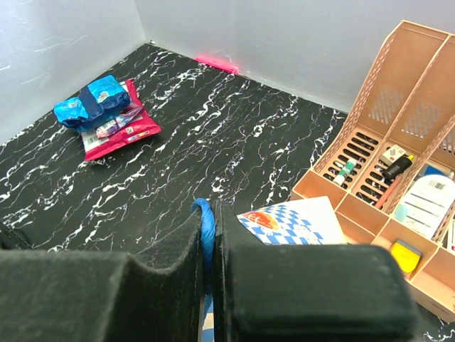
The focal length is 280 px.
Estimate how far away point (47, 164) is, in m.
0.689
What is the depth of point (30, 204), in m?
0.623
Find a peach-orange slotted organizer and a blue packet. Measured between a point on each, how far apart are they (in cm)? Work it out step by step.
Peach-orange slotted organizer: at (421, 80), depth ~ 47.9 cm
Blue packet: at (100, 102), depth ~ 64.7 cm
Difference across the image ~ 63.2 cm
Depth difference = 64.7 - 47.9 = 16.8 cm
Straight-line distance = sqrt(difference across the image**2 + depth difference**2) = sqrt(63.2**2 + 16.8**2) = 65.4 cm
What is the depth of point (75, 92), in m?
0.864
